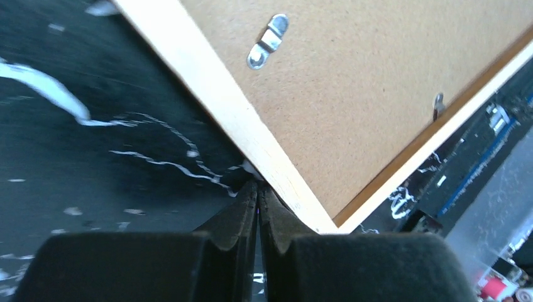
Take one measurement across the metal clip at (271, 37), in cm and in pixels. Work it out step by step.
Physical size ≈ 2.6 cm
Edge pixels: (251, 68), (286, 16)
Size in the image = sqrt((286 - 251)^2 + (68 - 16)^2) = 63 px
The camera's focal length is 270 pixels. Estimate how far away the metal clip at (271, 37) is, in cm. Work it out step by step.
Distance = focal length * physical size / size in the image = 270 * 2.6 / 63 = 11.1 cm
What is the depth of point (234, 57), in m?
0.110
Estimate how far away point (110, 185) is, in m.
0.113
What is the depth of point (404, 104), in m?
0.168
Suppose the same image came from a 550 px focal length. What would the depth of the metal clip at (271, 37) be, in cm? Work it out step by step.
Distance = focal length * physical size / size in the image = 550 * 2.6 / 63 = 22.7 cm
